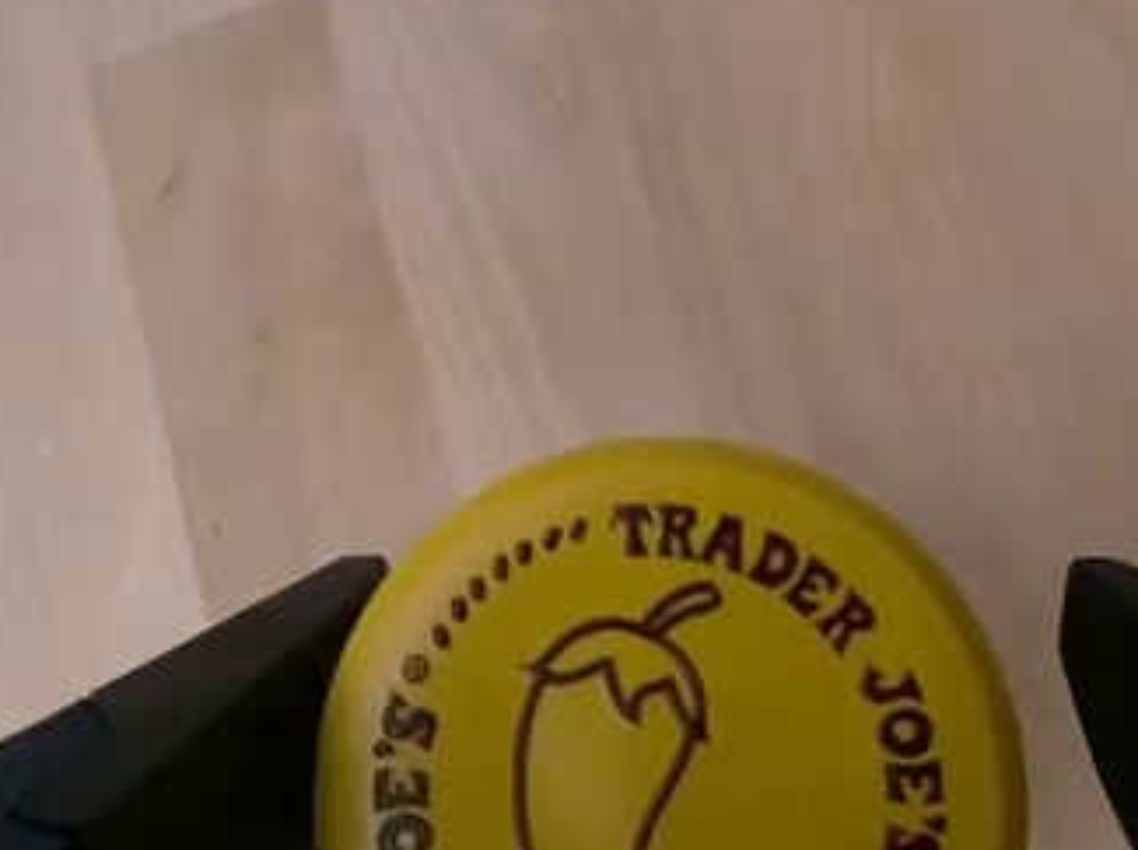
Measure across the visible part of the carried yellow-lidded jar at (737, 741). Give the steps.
Real span ≈ 4.8 cm
Edge pixels: (320, 741), (1017, 741)
Span in pixels = 1017 - 320 = 697 px
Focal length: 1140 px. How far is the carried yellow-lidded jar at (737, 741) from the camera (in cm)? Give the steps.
Depth = focal length · real span / span in pixels = 1140 · 4.8 / 697 = 7.9 cm
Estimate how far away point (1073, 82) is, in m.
0.188
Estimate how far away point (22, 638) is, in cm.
19.8
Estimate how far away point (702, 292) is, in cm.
19.1
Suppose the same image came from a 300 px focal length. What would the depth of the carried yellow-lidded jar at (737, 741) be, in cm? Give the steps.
Depth = focal length · real span / span in pixels = 300 · 4.8 / 697 = 2.1 cm
